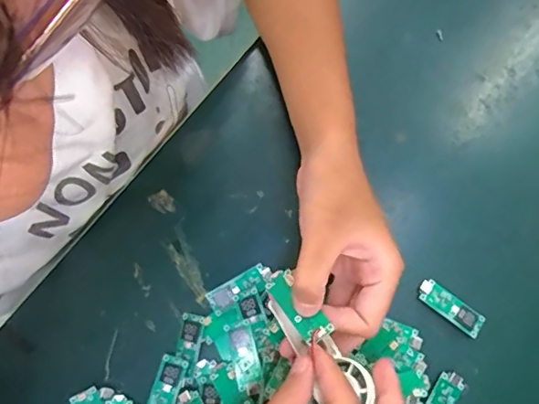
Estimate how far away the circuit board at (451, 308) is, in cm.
38.4
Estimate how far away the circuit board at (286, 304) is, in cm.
30.4
